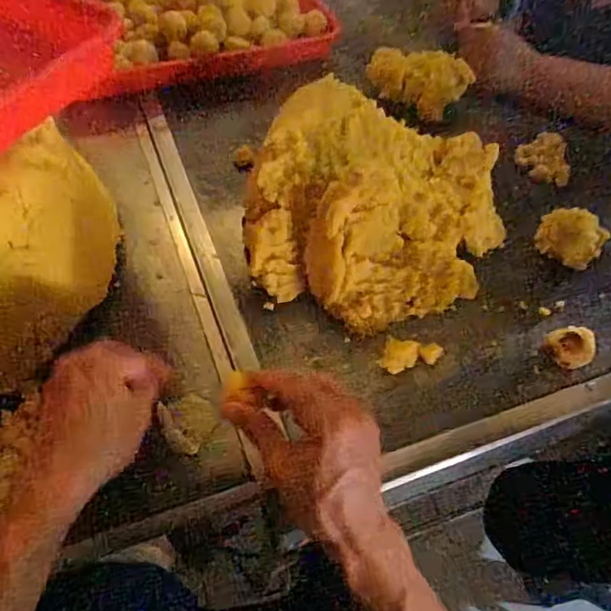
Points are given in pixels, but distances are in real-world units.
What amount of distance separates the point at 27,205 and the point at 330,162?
10.85 inches

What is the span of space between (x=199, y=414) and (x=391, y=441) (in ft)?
0.558

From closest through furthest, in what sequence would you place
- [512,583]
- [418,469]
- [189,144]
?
1. [418,469]
2. [189,144]
3. [512,583]

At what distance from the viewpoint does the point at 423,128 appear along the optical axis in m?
0.725

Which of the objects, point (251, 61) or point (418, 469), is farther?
point (251, 61)

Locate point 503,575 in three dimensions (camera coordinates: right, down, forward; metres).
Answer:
(0.397, 0.540, 1.092)

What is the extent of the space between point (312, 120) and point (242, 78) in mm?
208

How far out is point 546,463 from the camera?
1.038 m

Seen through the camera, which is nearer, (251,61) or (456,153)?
(456,153)

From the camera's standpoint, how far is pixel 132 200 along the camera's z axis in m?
0.597

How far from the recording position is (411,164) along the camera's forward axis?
595 mm

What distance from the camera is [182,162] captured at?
2.113 ft

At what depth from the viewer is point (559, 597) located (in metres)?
1.031

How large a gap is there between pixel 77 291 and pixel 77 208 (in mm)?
73

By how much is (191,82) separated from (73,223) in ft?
0.975

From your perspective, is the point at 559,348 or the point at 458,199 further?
the point at 458,199

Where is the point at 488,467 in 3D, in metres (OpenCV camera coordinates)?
(0.351, 0.312, 1.049)

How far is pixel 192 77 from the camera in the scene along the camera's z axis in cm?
68.0

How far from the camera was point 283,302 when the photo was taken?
535 millimetres

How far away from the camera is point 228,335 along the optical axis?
0.515 meters

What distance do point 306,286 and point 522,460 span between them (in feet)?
2.488

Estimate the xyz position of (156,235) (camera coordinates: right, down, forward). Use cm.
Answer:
(-15.8, -7.4, 57.6)

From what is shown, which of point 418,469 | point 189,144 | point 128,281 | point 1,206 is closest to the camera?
point 1,206
